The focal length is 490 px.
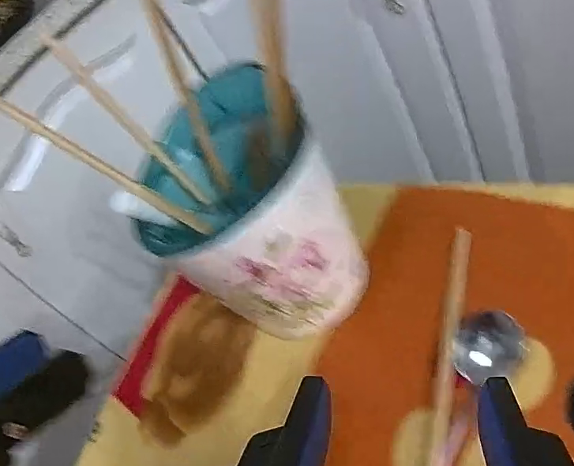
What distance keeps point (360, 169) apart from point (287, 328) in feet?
1.911

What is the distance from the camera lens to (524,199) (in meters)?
0.297

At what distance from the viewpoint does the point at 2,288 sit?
0.616 m

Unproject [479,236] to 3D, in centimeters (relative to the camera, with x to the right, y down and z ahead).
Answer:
(12.4, 0.1, 29.7)

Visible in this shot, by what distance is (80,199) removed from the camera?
2.309ft

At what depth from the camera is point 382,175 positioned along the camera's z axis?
0.830 meters

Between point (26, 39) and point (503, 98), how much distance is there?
0.653 m

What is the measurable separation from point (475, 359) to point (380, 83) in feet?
1.689

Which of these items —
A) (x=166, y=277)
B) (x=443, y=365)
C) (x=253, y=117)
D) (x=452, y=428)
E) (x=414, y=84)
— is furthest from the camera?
(x=166, y=277)

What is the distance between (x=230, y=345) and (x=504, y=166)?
1.668ft

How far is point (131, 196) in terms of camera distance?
10.57 inches

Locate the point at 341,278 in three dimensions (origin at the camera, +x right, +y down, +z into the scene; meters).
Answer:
(0.033, 0.028, 0.298)

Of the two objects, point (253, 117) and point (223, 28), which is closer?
point (253, 117)

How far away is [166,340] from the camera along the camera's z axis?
15.41 inches

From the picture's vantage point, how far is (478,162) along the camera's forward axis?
0.682 meters

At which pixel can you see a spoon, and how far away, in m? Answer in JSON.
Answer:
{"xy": [475, 356], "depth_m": 0.228}

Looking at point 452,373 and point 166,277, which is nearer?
point 452,373

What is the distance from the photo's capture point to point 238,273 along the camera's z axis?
25.6 cm
